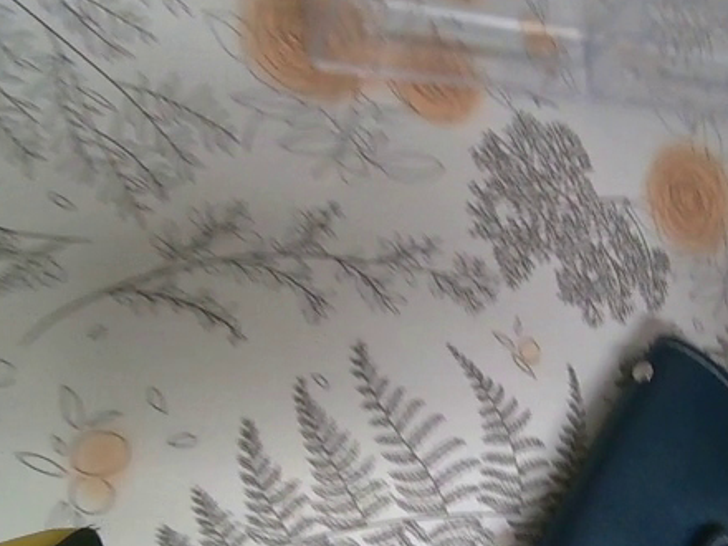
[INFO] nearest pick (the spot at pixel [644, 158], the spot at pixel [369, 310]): spot at pixel [369, 310]
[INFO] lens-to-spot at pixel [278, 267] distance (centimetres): 18.1
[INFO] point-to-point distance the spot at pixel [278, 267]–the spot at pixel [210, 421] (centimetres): 4.5
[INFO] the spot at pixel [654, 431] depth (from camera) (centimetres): 18.9
